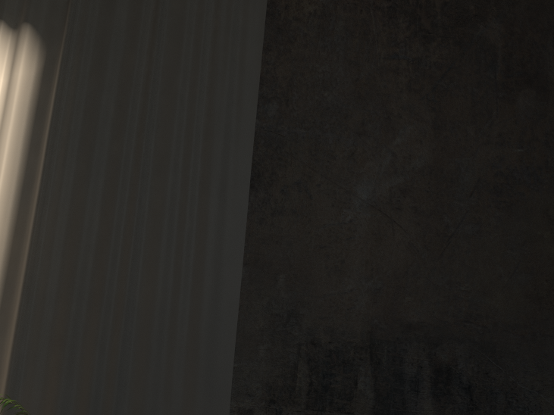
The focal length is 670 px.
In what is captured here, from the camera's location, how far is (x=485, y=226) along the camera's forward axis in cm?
594

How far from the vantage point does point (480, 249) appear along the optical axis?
5.86m

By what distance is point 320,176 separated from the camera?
5779mm

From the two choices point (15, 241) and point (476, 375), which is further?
point (476, 375)

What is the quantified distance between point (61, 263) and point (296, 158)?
2.15 metres

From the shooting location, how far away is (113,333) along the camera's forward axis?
15.7 feet

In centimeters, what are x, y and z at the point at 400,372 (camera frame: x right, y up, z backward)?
(100, -133, -532)

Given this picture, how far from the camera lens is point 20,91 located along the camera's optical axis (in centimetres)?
529

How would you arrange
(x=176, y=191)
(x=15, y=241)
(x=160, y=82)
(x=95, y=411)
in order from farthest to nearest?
(x=160, y=82), (x=176, y=191), (x=15, y=241), (x=95, y=411)

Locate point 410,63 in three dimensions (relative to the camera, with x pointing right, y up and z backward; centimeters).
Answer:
(120, 128, -636)

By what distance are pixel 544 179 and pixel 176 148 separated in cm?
332

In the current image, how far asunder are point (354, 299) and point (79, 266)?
2205 mm

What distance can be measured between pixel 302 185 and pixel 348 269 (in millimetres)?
820

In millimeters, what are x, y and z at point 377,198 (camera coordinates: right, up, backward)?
(850, 65, -5817)

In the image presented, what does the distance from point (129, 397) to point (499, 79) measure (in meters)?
4.41

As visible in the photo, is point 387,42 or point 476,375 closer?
point 476,375

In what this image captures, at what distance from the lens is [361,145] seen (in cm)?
596

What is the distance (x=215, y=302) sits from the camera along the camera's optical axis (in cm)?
504

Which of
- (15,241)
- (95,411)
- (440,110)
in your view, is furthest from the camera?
(440,110)

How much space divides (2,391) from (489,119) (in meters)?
4.75

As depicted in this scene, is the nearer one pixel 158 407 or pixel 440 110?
pixel 158 407

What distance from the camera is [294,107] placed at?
5954 millimetres

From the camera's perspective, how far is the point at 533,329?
5699mm
